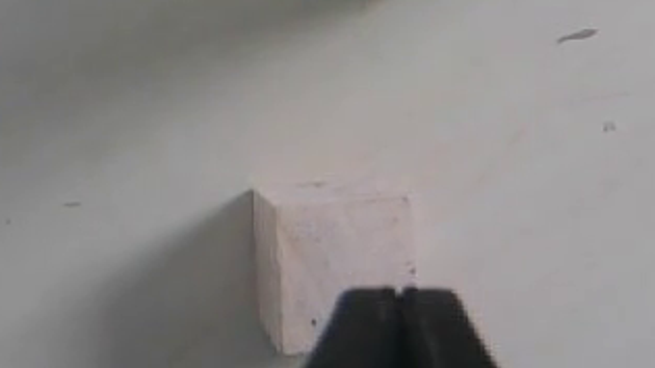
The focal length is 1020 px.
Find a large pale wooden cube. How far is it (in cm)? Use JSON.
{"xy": [325, 242], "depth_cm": 27.3}
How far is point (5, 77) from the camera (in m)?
0.284
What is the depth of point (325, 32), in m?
0.309
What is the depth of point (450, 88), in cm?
32.1
